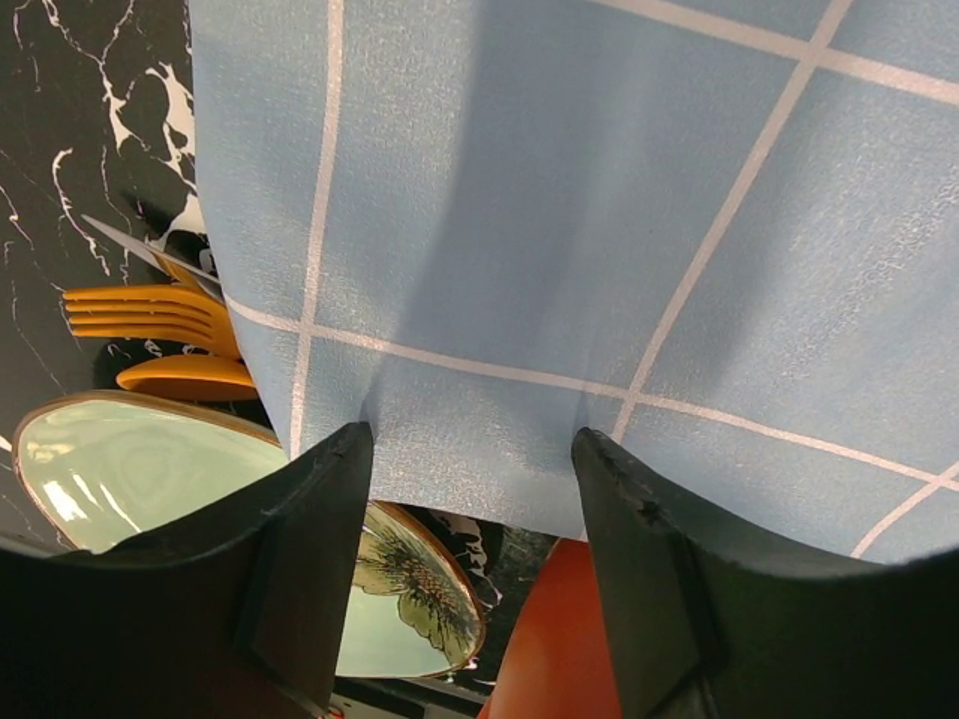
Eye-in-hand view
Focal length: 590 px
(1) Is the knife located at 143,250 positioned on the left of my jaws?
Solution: Yes
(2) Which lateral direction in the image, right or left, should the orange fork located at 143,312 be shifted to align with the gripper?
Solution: Right
